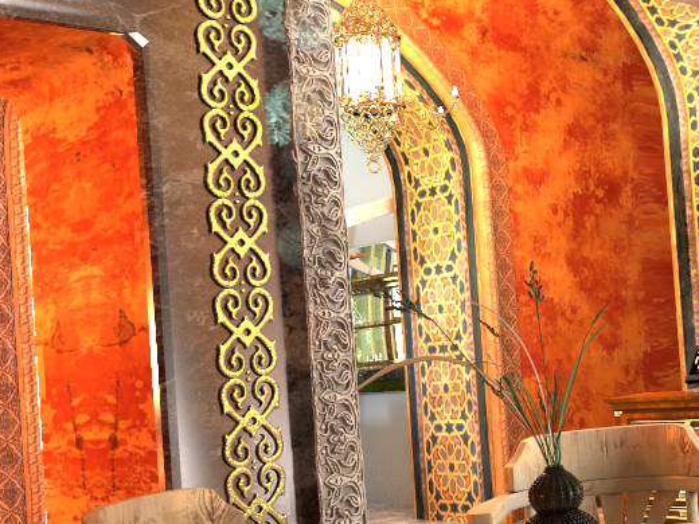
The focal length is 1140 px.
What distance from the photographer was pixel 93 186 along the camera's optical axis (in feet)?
15.9

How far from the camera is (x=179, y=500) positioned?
10.2 feet

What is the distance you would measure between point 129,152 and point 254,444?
119 centimetres

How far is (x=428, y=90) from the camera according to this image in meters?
9.60

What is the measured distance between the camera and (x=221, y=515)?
3160mm

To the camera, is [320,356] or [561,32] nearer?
[320,356]

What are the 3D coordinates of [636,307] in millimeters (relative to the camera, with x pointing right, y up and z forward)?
(2693, -420, 10609)

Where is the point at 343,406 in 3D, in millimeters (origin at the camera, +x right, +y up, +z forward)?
(-8, -584, 4734)

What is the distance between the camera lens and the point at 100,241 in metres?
4.80

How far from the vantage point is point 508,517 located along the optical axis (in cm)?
935

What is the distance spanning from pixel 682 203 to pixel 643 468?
15.1ft

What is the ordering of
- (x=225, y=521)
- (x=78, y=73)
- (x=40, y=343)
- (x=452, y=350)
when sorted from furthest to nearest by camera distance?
(x=452, y=350) → (x=40, y=343) → (x=78, y=73) → (x=225, y=521)

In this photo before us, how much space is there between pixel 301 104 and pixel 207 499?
80.6 inches

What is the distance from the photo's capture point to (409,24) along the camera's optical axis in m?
9.38

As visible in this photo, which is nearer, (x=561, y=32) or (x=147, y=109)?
(x=147, y=109)

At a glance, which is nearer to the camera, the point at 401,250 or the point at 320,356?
the point at 320,356

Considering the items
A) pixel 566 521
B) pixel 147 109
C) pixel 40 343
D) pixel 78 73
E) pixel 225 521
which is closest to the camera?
pixel 566 521

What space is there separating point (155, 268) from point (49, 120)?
1.06m

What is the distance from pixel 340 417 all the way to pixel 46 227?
151cm

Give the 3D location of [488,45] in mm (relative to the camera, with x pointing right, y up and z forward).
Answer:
(1150, 1854, 9864)

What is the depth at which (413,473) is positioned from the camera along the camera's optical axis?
10334mm

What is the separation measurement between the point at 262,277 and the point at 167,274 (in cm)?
39

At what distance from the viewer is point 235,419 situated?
14.9ft
